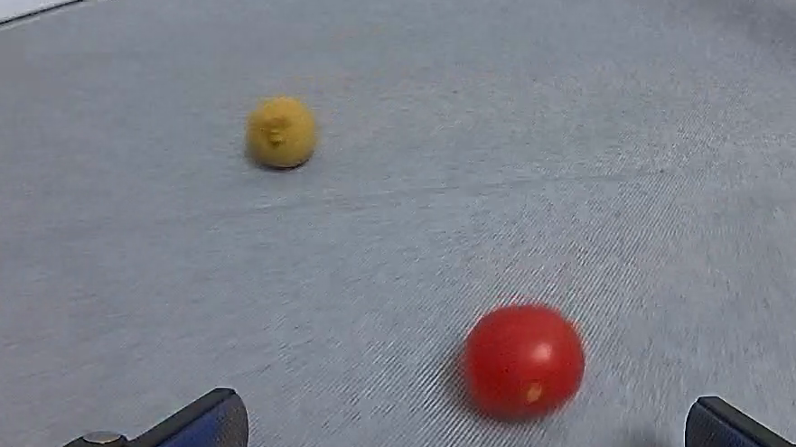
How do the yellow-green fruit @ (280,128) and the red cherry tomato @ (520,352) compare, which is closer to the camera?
The red cherry tomato.

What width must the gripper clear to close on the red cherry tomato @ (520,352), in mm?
30 millimeters.

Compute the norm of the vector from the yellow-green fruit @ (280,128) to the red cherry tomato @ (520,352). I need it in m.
0.130 meters.

